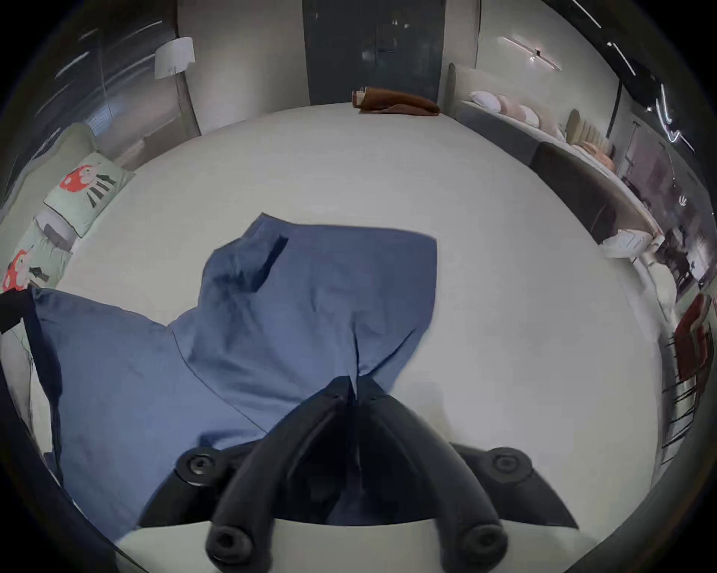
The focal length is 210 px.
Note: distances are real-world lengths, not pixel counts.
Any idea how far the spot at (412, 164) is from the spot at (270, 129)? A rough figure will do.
Roughly 0.47 meters.

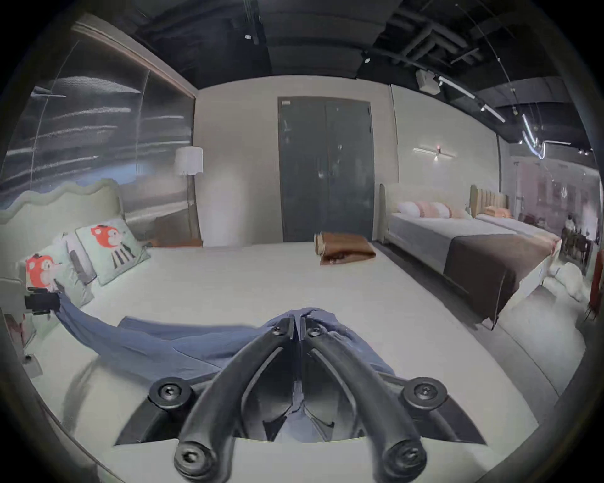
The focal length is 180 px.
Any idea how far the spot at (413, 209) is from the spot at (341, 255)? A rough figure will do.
Roughly 1.97 meters.

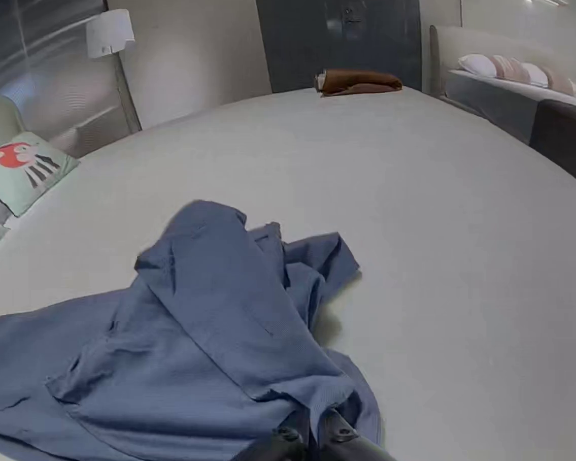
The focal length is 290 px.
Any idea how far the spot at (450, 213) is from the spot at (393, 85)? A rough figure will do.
Roughly 0.81 meters.

